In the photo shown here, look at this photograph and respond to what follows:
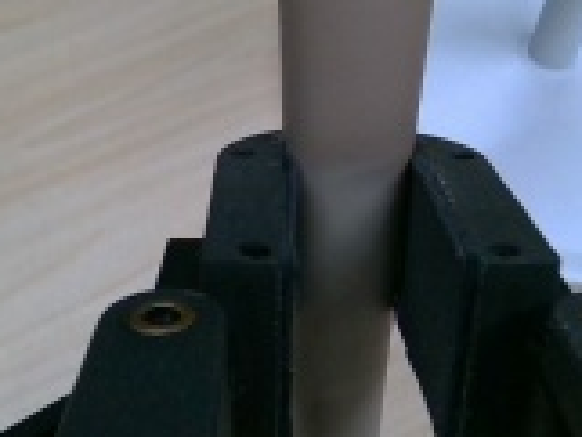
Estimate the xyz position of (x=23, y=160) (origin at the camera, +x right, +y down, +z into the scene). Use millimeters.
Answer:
(-96, -21, 282)

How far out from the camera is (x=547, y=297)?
0.08m

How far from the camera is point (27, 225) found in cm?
26.7

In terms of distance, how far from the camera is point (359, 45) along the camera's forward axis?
8.6 cm

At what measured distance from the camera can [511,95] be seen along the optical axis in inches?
11.75

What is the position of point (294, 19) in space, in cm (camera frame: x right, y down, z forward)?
(0.0, -2.2, 8.7)

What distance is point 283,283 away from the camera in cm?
8.0

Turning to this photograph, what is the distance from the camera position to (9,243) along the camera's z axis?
0.26 meters

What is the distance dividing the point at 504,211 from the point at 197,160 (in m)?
0.21

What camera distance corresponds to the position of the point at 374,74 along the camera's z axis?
0.291 ft

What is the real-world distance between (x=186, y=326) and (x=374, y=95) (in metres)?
0.04

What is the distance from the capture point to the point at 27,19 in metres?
0.32

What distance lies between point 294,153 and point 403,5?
24mm

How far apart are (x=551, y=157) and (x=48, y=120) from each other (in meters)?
0.18

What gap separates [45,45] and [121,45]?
0.099ft

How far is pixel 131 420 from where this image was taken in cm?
6.2

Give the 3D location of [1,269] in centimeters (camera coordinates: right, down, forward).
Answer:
(-9.5, 1.6, 25.8)

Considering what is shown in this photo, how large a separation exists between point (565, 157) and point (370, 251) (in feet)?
0.66
